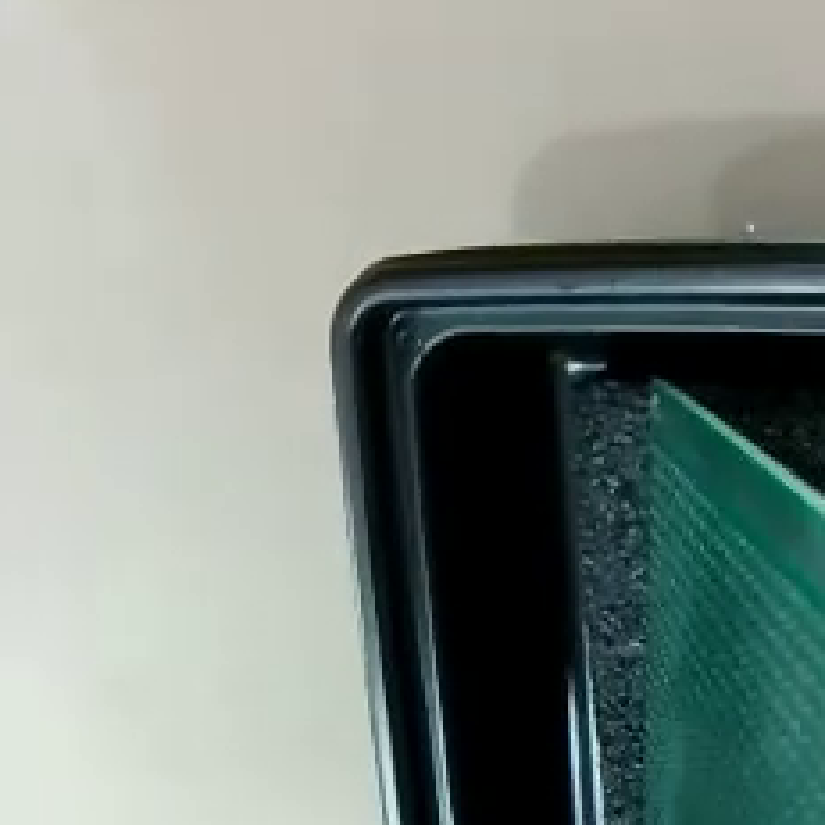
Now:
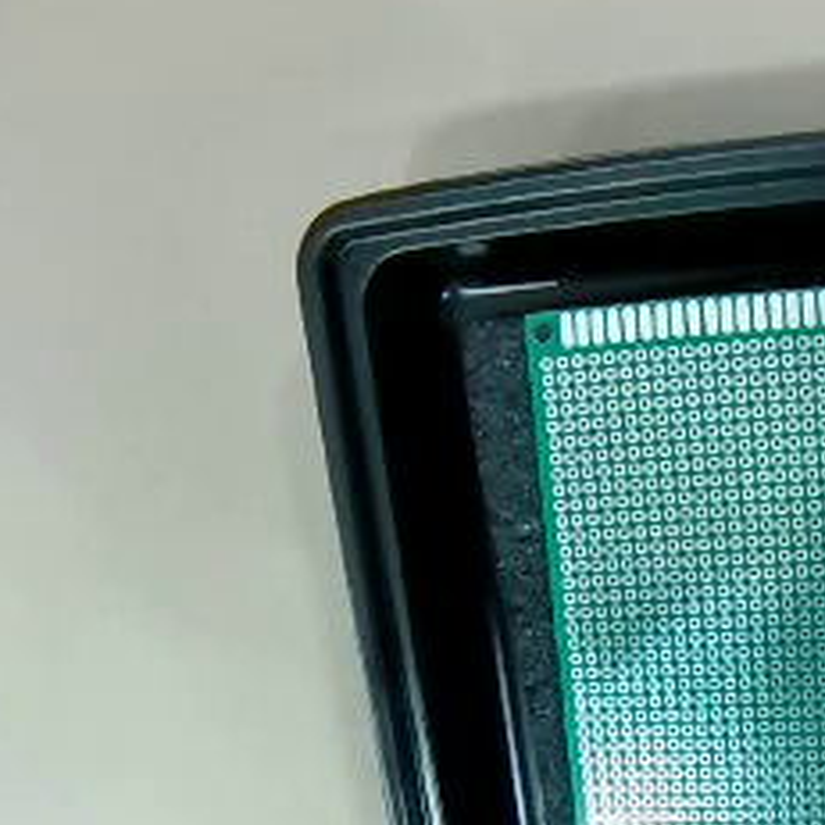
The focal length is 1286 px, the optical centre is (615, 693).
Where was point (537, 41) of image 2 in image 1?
[697, 37]
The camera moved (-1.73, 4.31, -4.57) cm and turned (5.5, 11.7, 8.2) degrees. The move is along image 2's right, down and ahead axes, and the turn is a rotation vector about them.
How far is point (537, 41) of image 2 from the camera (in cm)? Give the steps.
Match in image 1: (697, 37)
Lens distortion: too large to triangulate
Depth: about 19.4 cm
